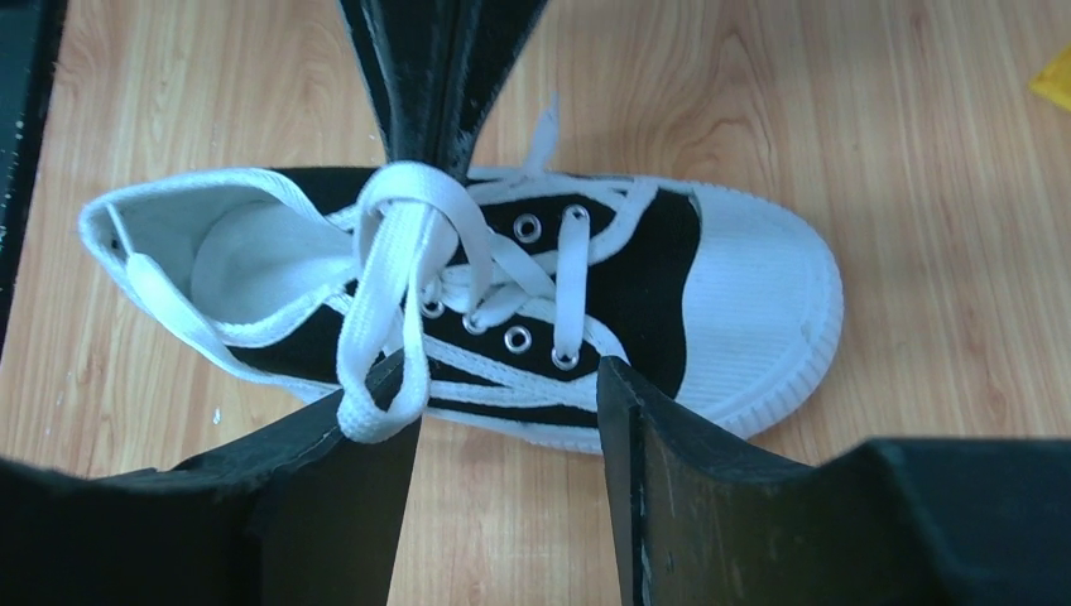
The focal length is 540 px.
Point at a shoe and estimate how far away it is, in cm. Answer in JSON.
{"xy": [522, 274], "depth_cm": 16.9}
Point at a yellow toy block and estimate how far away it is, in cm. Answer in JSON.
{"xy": [1042, 82], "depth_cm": 19.1}
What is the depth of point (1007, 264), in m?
0.18
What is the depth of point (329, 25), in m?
0.28
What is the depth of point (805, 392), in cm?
16.6
